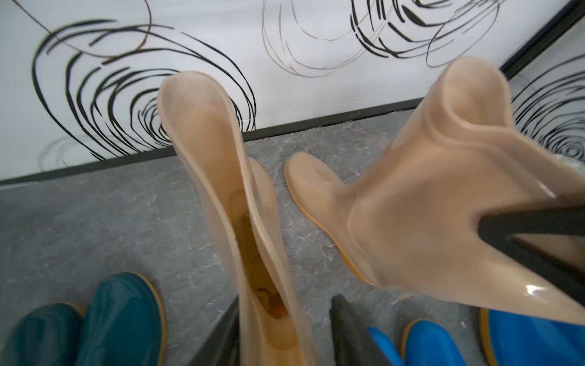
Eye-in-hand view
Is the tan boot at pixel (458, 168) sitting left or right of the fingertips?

right

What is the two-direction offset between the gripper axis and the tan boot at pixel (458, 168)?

0.103 m to the right; 0.040 m up

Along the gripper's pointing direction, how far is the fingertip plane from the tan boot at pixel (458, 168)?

0.054 m

